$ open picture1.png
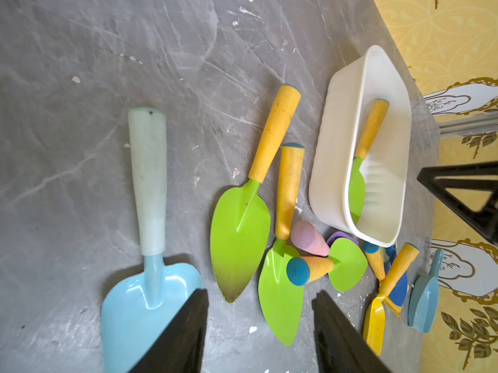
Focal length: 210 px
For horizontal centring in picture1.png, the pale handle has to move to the right.
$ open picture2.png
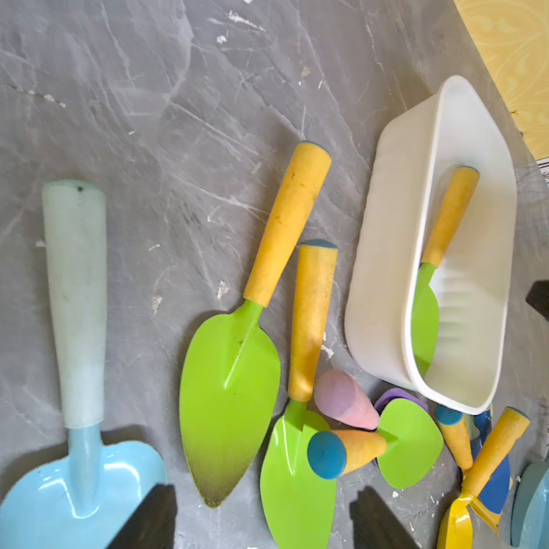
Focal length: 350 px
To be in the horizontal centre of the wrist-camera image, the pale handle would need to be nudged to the right.
